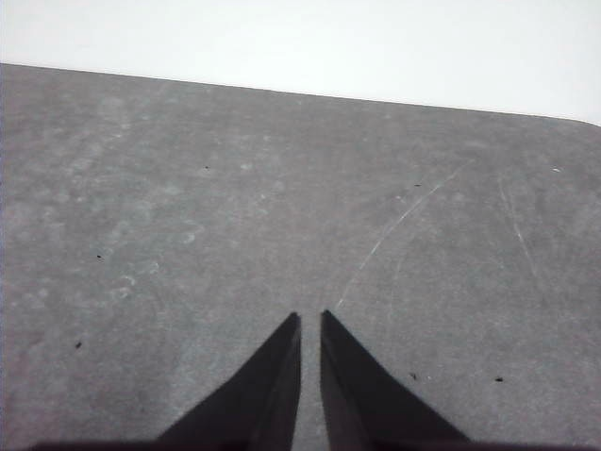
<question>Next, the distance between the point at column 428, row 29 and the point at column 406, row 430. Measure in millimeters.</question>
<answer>669</answer>
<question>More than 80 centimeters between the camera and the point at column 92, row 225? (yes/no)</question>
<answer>No.</answer>
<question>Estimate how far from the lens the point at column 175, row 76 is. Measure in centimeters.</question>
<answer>67.4</answer>
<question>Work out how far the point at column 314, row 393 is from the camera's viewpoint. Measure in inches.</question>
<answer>9.4</answer>
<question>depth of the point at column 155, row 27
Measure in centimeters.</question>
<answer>63.4</answer>
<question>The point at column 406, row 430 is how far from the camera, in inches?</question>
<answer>2.7</answer>
